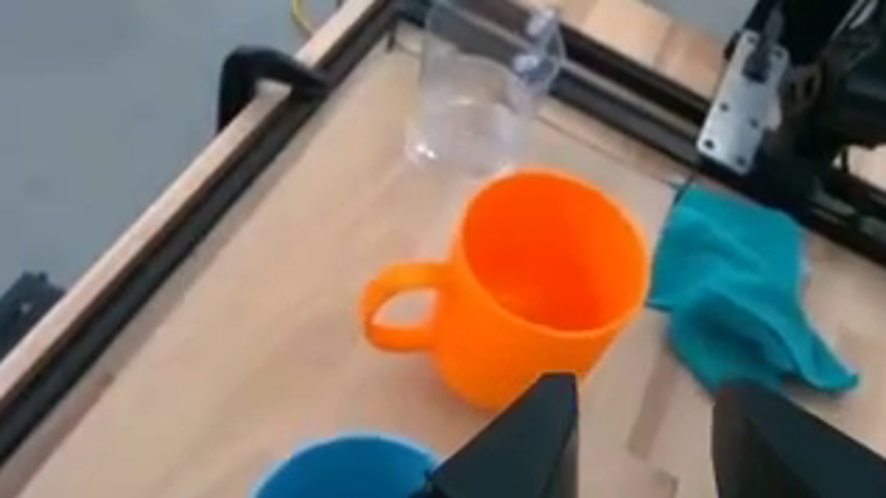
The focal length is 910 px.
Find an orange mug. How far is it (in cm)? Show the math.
Pixel: (538, 283)
Opposite edges: (437, 362), (619, 209)
Size in pixels = √((619 - 437)² + (362 - 209)²) = 238 px
Physical size ≈ 10.8 cm
Distance = focal length · physical size / size in pixels = 910 · 10.8 / 238 = 41.3 cm
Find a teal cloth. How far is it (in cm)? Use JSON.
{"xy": [730, 264], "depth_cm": 68.7}
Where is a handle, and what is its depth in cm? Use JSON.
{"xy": [412, 275], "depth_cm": 37.7}
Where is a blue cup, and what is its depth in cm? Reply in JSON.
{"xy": [339, 485], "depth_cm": 31.3}
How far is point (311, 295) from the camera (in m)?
0.45
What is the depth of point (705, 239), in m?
0.69
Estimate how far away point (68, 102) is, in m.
1.63
